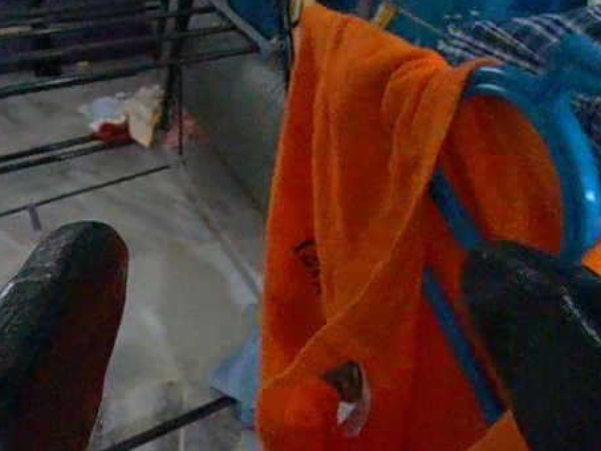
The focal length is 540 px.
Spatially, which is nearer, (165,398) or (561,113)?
(561,113)

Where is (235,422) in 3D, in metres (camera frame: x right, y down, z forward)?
(-0.106, 0.319, 0.877)

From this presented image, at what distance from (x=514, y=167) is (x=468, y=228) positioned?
0.087ft

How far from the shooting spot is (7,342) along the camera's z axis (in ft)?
0.20

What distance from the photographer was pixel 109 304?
8.9 centimetres

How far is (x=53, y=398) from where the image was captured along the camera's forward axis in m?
0.07

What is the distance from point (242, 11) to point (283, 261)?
765mm

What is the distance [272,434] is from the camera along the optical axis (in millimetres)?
301

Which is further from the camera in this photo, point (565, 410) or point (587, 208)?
point (587, 208)

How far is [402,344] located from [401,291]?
0.096 ft

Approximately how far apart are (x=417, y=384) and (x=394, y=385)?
0.033 feet

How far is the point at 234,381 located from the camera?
90.1 cm

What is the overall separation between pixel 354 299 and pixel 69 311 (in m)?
0.17

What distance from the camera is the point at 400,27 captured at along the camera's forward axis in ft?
2.14

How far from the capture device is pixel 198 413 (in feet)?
2.86

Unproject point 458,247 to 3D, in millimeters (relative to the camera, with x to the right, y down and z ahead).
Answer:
(58, 8, 202)

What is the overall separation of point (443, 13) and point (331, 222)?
0.44 metres

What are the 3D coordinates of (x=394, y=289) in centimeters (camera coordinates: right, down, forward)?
(3.8, 2.6, 22.1)

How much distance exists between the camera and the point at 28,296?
70mm

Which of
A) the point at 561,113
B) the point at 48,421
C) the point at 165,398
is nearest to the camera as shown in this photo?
the point at 48,421

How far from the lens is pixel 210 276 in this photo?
1.09m

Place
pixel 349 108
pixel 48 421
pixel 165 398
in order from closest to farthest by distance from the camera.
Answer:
pixel 48 421 → pixel 349 108 → pixel 165 398
